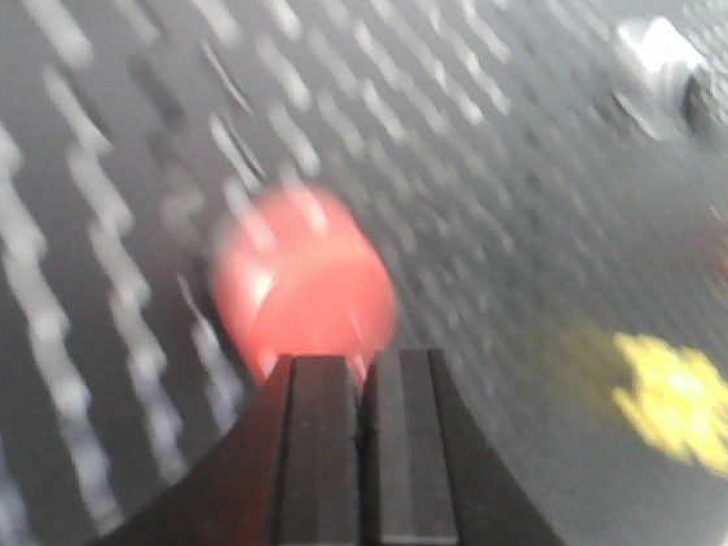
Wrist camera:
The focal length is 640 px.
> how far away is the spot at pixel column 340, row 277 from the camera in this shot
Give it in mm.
156
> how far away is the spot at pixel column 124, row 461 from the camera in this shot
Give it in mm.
154
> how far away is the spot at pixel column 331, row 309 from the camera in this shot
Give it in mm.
156
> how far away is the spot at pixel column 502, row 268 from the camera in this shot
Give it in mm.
236
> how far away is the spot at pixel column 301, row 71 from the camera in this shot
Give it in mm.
166
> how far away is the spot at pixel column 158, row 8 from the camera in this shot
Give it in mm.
139
